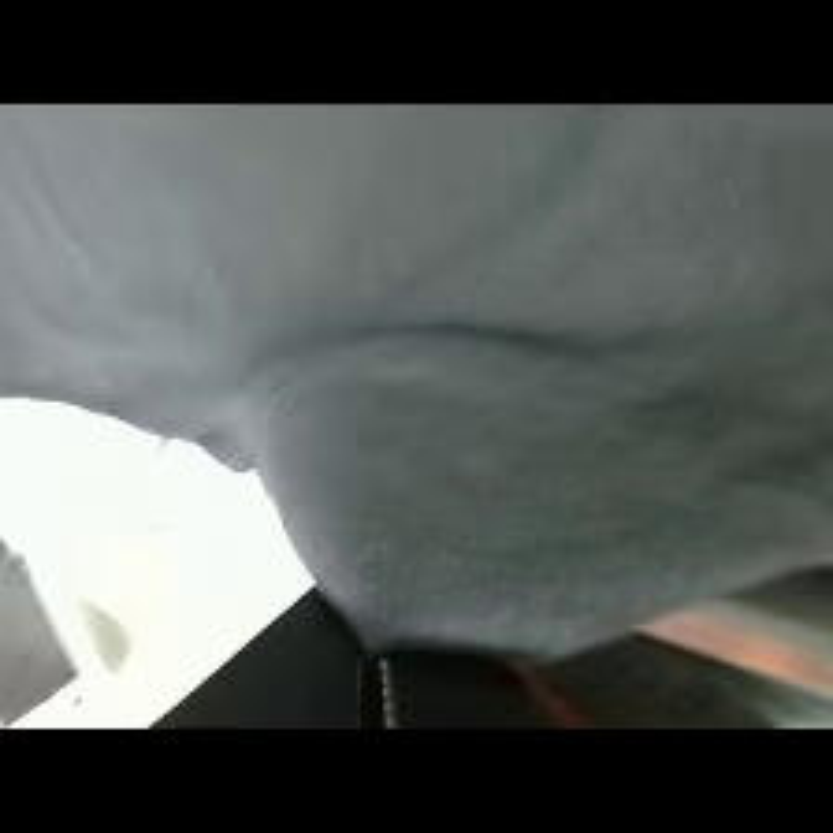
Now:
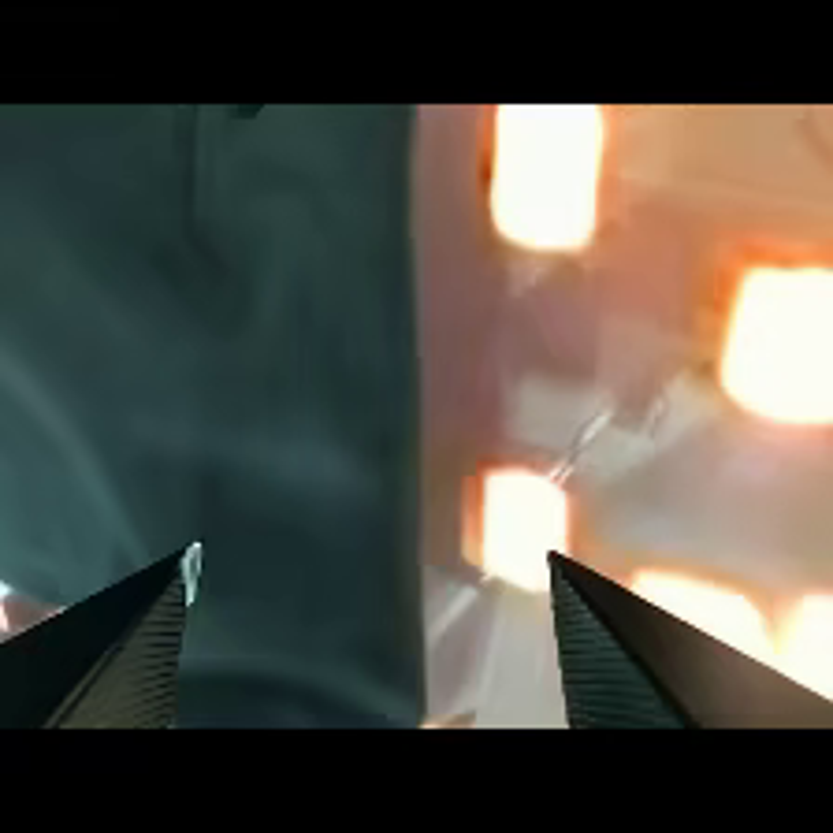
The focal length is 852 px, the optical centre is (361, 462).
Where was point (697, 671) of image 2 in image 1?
on the gripper
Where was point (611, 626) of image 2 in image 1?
on the gripper
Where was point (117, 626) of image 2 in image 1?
on the gripper
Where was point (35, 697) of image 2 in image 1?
on the gripper
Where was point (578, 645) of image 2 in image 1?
on the gripper
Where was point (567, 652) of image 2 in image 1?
on the gripper
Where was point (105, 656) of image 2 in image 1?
on the gripper
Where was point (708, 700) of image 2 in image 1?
on the gripper
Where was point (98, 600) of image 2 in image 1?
on the gripper
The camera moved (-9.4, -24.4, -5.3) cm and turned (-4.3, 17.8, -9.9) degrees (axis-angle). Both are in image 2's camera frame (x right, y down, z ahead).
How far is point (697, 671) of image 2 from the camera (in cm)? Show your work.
In image 1: it moves with the camera, so can't triangulate
Depth by eye ~ 13.8 cm
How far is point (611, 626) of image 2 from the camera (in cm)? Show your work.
In image 1: it moves with the camera, so can't triangulate
Depth by eye ~ 15.9 cm
